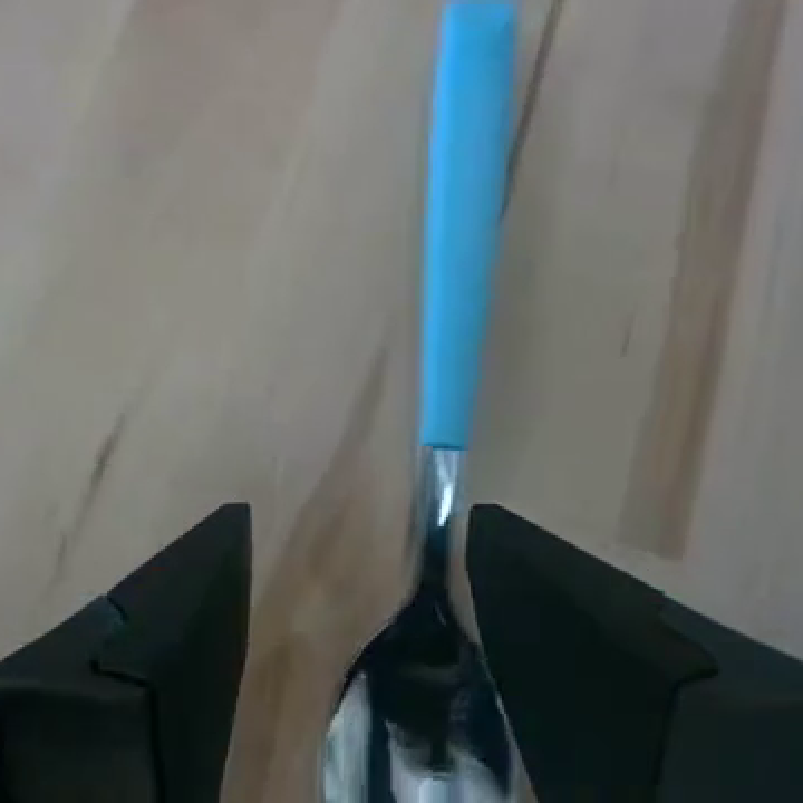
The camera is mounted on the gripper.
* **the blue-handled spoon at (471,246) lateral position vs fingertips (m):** right by 0.021
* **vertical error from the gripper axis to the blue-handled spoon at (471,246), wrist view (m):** up by 0.038
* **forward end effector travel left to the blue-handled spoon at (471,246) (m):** 0.035
